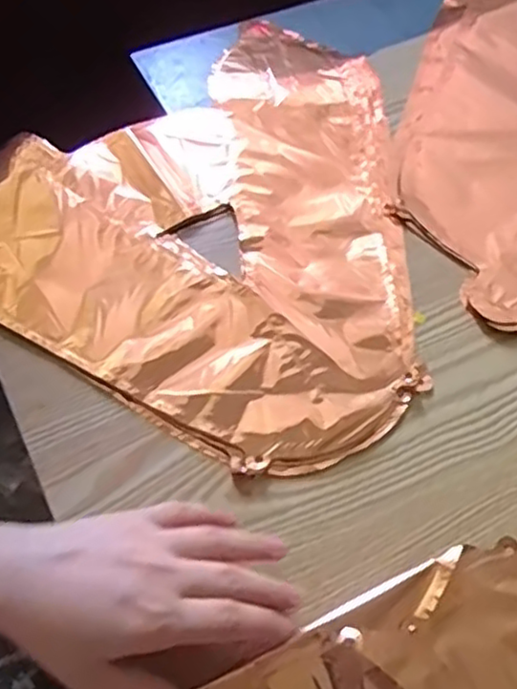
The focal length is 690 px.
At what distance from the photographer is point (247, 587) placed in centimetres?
35.7

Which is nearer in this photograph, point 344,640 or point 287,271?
point 344,640

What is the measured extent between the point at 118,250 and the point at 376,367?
20.0cm

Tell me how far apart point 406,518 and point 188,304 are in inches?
7.73

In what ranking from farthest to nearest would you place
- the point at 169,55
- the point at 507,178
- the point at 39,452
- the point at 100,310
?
1. the point at 169,55
2. the point at 507,178
3. the point at 100,310
4. the point at 39,452

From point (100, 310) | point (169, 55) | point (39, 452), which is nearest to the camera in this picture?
point (39, 452)

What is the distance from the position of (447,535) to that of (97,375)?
0.235 meters

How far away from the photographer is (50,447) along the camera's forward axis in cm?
42.5

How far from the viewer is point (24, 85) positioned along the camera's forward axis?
2.958ft

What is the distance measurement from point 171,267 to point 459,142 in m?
0.273

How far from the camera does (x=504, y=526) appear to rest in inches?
16.56

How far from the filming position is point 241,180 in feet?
1.787

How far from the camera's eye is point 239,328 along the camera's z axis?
0.467 metres

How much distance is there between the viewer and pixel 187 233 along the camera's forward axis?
1.675 ft

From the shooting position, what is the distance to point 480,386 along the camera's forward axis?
1.535ft

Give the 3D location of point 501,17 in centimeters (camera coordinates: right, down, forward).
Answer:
(23.9, -32.5, 67.0)

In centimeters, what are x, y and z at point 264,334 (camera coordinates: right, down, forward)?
(0.3, -0.8, 46.6)

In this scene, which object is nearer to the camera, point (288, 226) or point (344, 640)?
point (344, 640)

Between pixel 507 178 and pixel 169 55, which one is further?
pixel 169 55

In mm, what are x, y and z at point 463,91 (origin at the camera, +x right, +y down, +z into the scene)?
(182, -227, 606)

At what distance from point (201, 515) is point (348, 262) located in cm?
21.1

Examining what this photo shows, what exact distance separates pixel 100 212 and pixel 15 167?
0.255 feet

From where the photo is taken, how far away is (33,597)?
1.063 feet
